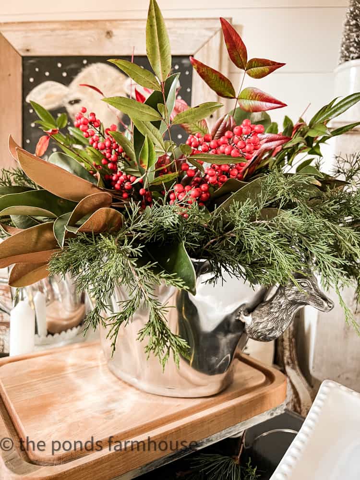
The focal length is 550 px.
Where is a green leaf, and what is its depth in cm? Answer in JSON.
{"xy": [133, 108], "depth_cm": 68.4}
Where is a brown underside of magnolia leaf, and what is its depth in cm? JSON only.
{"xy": [54, 178], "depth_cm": 67.2}
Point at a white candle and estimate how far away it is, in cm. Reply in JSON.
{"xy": [22, 329], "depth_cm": 112.1}
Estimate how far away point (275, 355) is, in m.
1.677
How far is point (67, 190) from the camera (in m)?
0.696
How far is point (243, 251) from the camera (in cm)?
71.2
